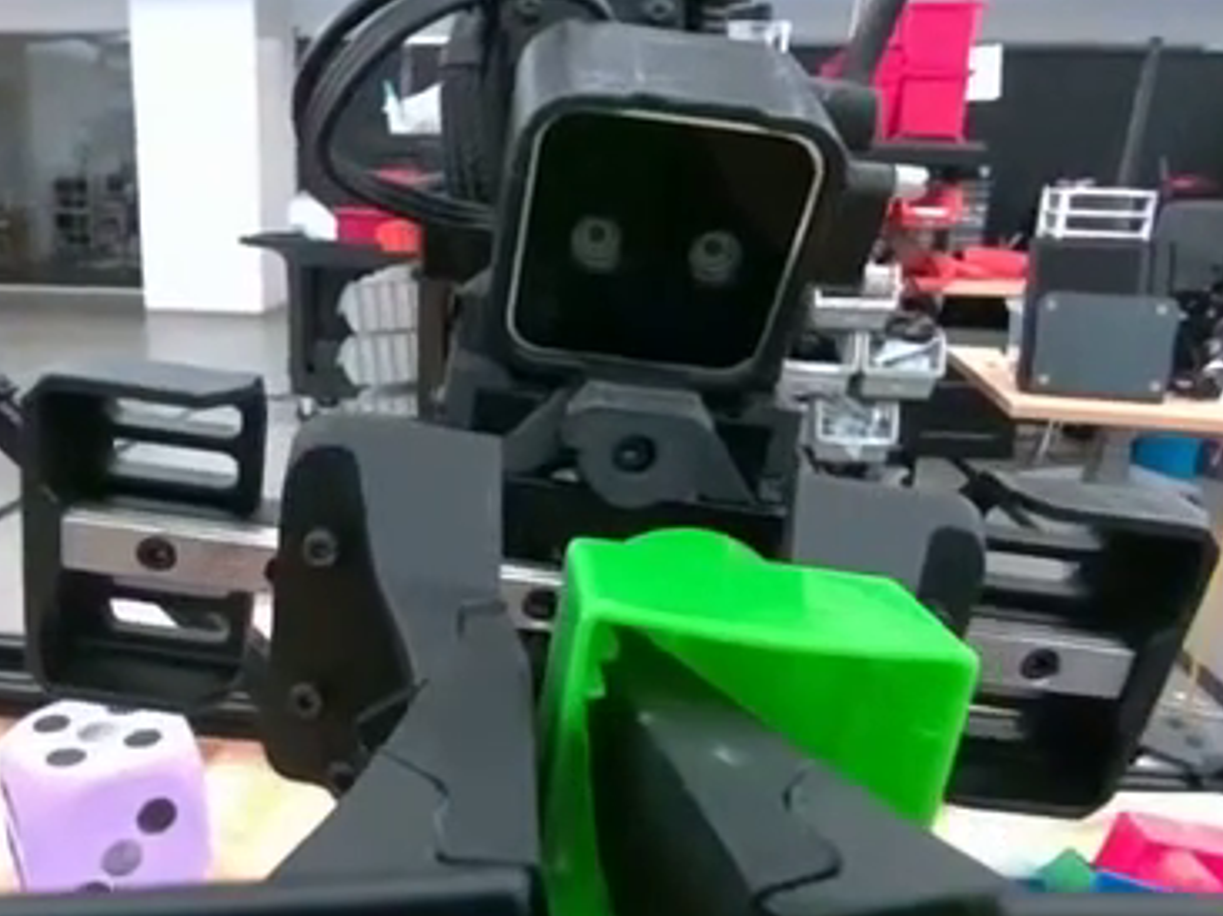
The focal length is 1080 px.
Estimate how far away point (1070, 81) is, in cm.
428.7
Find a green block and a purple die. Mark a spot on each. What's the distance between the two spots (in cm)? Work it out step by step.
Green block: at (820, 646), depth ≈ 8.8 cm
Purple die: at (101, 763), depth ≈ 45.3 cm
Gap across the image ≈ 21.1 cm
Depth gap = 45.3 − 8.8 = 36.5 cm
Distance = √(gap across the image² + depth gap²) = √(21.1² + 36.5²) = 42.2 cm
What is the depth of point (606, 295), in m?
0.173
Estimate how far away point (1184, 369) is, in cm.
214.6
